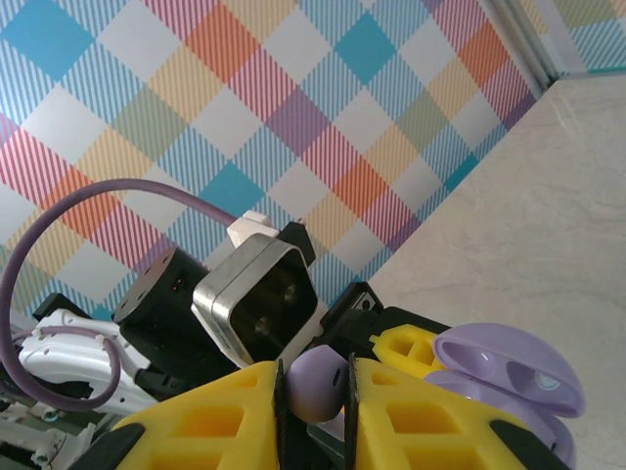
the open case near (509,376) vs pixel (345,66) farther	pixel (345,66)
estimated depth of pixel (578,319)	41.9 cm
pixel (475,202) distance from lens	66.4 cm
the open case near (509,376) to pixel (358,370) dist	7.3 cm
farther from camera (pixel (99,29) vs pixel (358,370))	pixel (99,29)
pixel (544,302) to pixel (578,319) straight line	4.5 cm
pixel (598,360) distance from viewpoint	38.2 cm
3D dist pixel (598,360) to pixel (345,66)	55.9 cm
